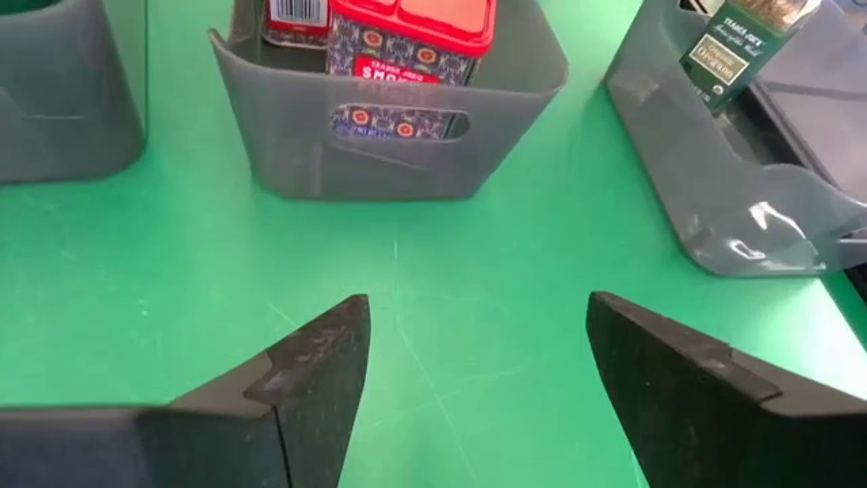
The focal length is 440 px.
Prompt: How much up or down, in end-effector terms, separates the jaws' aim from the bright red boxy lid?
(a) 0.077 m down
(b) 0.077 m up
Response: b

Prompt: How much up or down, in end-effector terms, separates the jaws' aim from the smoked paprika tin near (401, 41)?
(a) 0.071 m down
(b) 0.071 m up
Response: b

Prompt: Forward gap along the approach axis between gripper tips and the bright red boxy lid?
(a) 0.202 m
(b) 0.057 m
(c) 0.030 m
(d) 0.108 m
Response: d

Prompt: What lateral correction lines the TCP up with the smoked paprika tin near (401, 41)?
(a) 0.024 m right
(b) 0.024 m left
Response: b

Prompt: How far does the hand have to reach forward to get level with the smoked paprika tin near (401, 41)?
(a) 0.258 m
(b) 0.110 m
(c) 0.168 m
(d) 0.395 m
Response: b

